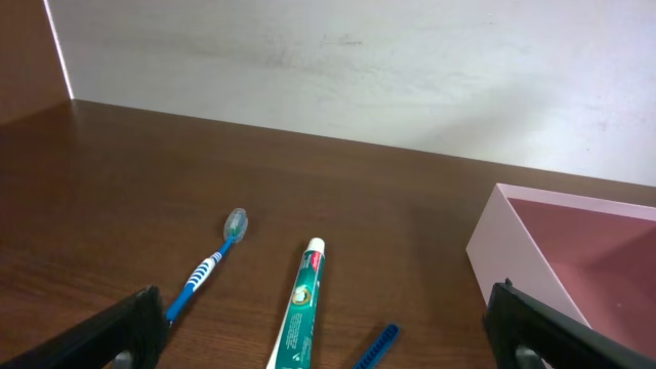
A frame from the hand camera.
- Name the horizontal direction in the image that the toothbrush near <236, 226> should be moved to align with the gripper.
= right
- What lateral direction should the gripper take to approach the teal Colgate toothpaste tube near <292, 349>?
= left
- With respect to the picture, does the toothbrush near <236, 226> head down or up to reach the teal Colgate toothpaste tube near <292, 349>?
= down
